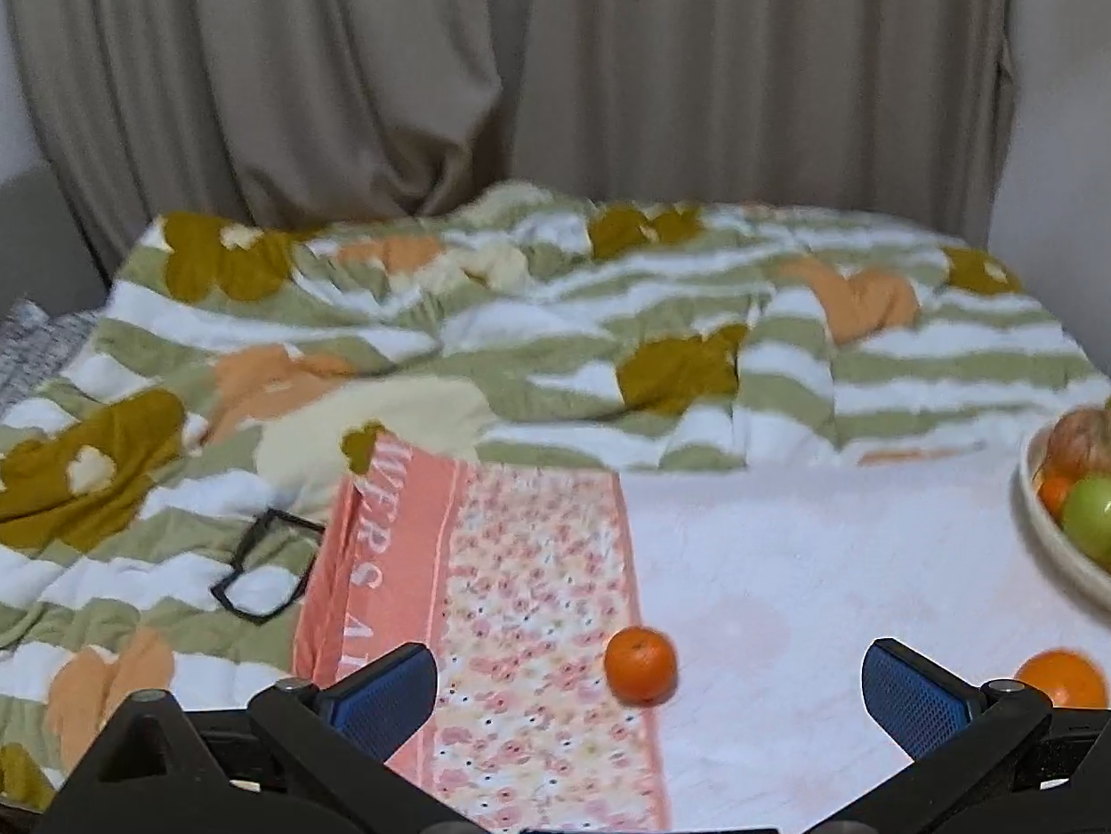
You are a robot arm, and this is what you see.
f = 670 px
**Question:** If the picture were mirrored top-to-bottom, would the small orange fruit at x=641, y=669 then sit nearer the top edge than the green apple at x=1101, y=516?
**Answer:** yes

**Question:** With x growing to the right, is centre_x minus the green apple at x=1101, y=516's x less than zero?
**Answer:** yes

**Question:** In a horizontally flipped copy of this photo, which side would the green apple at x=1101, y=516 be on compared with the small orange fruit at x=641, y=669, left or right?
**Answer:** left

